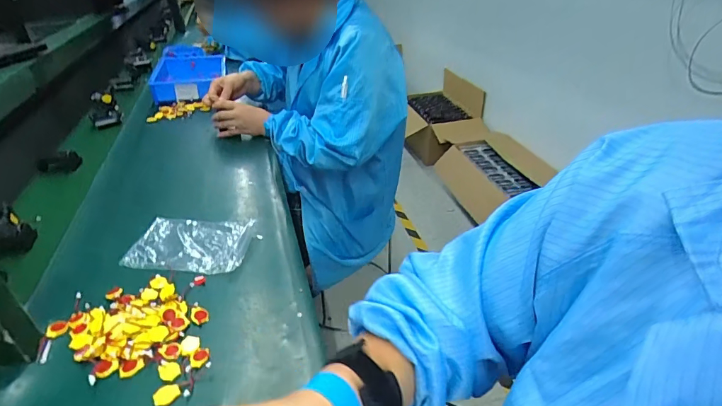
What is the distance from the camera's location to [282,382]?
431mm

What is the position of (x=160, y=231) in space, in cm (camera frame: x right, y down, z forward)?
(-32.8, 4.7, 65.8)

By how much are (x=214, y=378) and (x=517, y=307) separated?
330 millimetres

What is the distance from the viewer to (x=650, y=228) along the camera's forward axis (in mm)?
221

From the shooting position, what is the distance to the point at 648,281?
0.729 feet

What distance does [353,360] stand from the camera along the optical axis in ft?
0.982

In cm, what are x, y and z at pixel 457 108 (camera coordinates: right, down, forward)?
(61.9, -60.5, 258.0)

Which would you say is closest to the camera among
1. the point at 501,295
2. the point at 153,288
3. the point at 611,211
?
the point at 611,211

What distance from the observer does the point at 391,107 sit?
897 millimetres

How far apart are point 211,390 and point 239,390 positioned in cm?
3.0

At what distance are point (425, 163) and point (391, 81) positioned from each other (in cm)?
146.1

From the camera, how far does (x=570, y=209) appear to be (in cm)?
27.1

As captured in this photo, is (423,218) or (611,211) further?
(423,218)

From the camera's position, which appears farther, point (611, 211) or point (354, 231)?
point (354, 231)

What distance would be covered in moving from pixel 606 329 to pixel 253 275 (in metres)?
0.464

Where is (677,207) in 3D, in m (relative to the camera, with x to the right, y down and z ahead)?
(0.166, 0.002, 0.211)

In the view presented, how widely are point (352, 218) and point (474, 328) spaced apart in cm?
78.2

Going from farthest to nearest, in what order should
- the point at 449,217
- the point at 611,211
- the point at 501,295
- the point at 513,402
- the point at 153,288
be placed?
the point at 449,217, the point at 153,288, the point at 501,295, the point at 513,402, the point at 611,211

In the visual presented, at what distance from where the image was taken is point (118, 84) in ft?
4.680

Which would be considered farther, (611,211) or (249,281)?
(249,281)

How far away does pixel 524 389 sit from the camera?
0.279m

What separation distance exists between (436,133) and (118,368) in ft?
6.392

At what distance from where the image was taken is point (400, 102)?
91.5 centimetres
